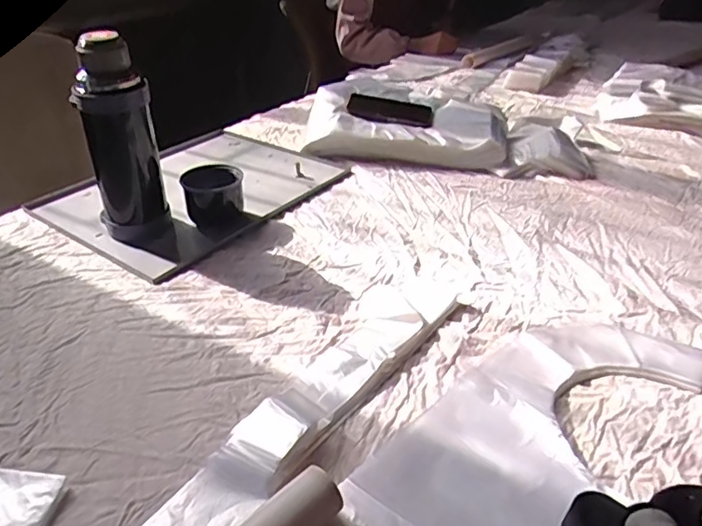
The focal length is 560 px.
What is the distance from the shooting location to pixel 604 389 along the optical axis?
0.563m

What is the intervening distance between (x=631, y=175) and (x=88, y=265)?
0.877 metres

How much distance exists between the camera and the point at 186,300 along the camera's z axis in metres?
0.668

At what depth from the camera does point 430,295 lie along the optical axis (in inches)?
26.43

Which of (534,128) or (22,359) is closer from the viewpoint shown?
(22,359)

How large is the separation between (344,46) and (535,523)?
63.44 inches

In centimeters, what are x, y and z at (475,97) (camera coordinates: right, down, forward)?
(28.7, -38.5, 131.8)

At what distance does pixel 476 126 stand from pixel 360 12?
0.887 meters

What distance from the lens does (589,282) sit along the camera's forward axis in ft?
2.312

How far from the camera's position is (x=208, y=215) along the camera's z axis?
0.792 metres

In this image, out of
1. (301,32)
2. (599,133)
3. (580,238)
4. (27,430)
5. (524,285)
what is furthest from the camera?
(301,32)

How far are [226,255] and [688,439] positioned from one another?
55.0 cm

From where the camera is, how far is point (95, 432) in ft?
1.622

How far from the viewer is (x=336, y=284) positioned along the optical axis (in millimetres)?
704

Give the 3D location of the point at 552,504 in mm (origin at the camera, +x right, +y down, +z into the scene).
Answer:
(156, 188, 447)

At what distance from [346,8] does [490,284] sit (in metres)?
1.338

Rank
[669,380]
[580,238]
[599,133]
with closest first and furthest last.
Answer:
1. [669,380]
2. [580,238]
3. [599,133]

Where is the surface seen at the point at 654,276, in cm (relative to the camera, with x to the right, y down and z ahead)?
(37.7, 1.7, 72.5)

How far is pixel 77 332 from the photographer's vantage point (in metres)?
0.610

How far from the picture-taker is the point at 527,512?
44.4 centimetres

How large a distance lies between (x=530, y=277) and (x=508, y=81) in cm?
85.8

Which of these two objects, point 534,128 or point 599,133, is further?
point 599,133

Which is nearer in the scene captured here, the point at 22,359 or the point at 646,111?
the point at 22,359
